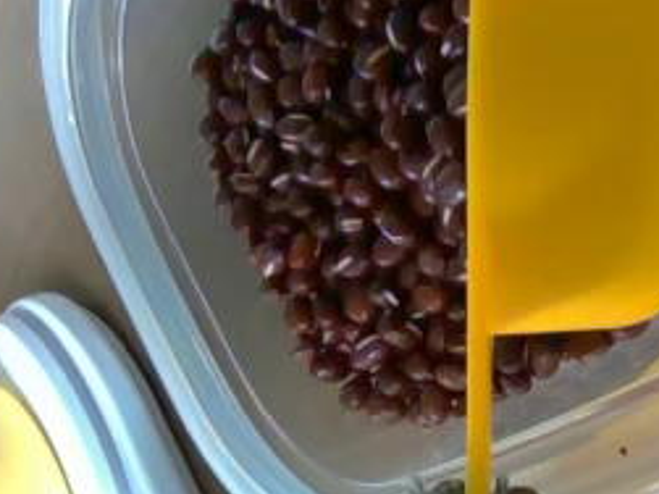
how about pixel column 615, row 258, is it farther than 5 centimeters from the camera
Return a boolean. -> True
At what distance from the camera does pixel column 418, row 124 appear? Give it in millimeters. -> 135 millimeters or so.
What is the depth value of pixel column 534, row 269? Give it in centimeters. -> The camera is 9.4 centimeters from pixel column 534, row 269.
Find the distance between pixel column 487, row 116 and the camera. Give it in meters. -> Approximately 0.092 meters.
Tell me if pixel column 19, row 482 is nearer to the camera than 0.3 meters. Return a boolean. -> False
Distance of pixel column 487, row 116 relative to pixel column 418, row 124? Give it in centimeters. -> The distance is about 4.3 centimeters.
